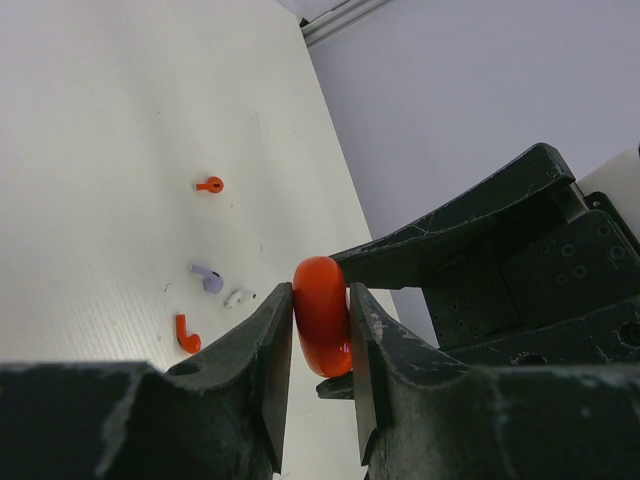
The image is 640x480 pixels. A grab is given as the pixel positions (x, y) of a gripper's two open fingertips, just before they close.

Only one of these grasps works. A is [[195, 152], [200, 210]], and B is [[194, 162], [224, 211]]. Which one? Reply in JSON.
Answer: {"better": "B", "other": "slips"}

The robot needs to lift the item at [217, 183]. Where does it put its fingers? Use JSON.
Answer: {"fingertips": [[199, 171], [219, 204]]}

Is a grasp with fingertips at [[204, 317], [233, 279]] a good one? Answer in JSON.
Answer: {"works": false, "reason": "slips"}

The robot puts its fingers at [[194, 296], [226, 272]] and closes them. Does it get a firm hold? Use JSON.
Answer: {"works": true}

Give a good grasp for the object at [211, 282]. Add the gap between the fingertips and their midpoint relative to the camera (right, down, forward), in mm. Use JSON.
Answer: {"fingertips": [[197, 290], [215, 267]], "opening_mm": 32, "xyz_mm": [-101, 34, 332]}

